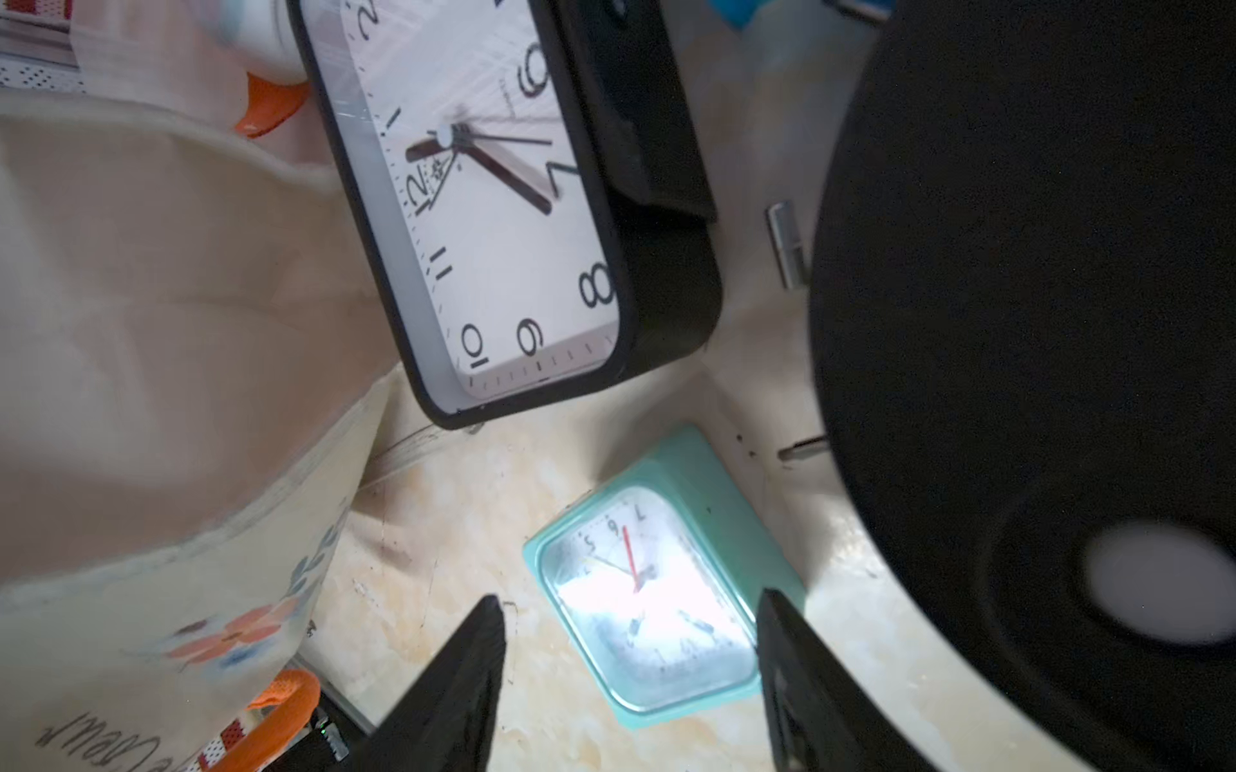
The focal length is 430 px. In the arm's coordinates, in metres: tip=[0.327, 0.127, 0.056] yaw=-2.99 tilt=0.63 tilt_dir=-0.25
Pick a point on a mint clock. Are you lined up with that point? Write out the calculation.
Mint clock: at (655, 587)
Spot straight below the gripper: (663, 580)
Gap right in the image ≈ -0.002 m
Gap up in the image ≈ -0.003 m
Image right, in the arm's axes = (cos(yaw), sin(yaw)) = (cos(-2.99), sin(-2.99)) = (-0.989, -0.151)
Image up, in the arm's axes = (-sin(yaw), cos(yaw)) = (0.151, -0.989)
Move = gap right × image right + gap up × image up = -0.002 × (-0.989, -0.151) + (-0.003) × (0.151, -0.989) = (0.002, 0.003) m
New position = tip + move = (0.327, 0.127) + (0.002, 0.003) = (0.329, 0.130) m
Length of the move = √(0.002² + 0.003²) = 0.004 m
Lined up (within 0.02 m)? 0.004 < 0.02, so yes
